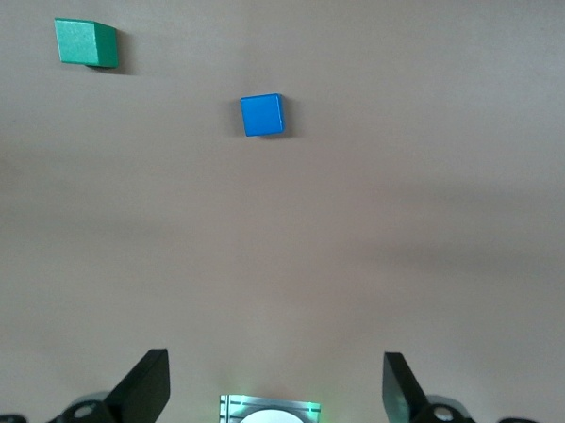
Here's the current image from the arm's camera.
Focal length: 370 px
Compute the lateral displacement of the blue block at (262, 110) from the center of the fingertips. In mm, please. A rough figure will do. Return JSON. Use signs: + is right.
Answer: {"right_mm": -39}
If the gripper moves 200 millimeters in the direction it points, is it still short of the blue block at (262, 110), or not? Return JSON.
Answer: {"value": true}
